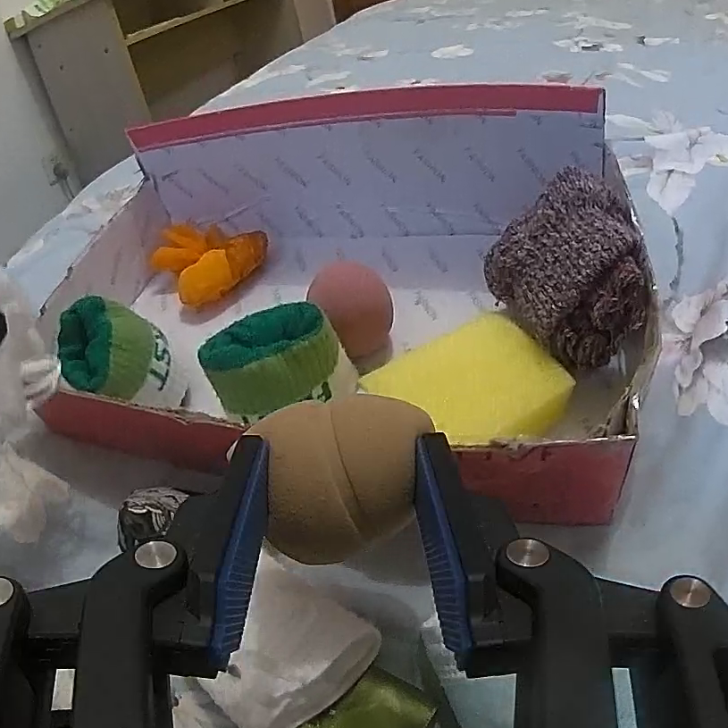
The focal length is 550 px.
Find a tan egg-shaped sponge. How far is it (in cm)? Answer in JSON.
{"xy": [342, 456], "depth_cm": 11.3}
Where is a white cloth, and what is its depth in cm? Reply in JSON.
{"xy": [302, 654], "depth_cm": 13.0}
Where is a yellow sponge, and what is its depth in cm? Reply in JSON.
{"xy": [486, 384], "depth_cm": 19.3}
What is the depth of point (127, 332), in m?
0.23
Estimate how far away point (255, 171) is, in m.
0.31
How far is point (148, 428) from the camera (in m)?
0.20
